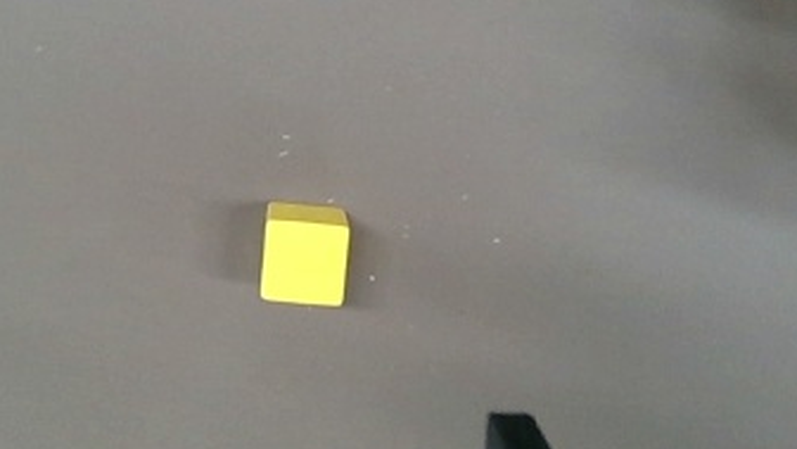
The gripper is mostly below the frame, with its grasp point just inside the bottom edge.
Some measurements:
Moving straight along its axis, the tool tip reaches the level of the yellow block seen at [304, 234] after 37.2 centimeters.
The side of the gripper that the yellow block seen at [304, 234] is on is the right.
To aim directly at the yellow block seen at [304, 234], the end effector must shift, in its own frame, down.
